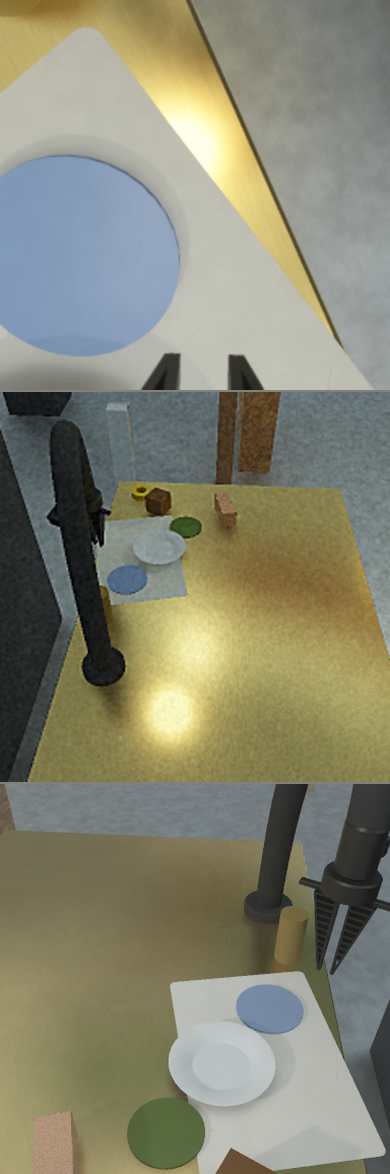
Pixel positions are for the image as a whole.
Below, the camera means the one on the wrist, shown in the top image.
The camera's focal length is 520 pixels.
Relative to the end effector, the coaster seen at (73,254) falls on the left.
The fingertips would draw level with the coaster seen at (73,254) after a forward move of 3.8 in.
